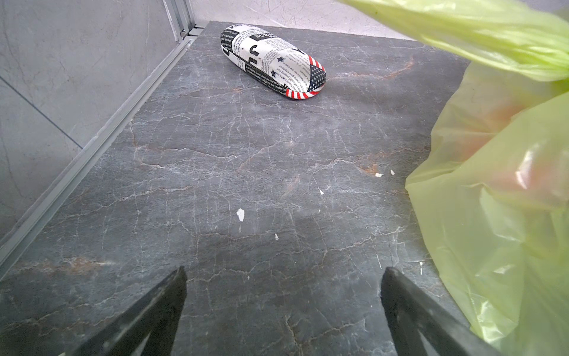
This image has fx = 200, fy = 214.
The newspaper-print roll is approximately 56 millimeters in width.
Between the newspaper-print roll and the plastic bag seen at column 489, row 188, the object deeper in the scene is the newspaper-print roll.
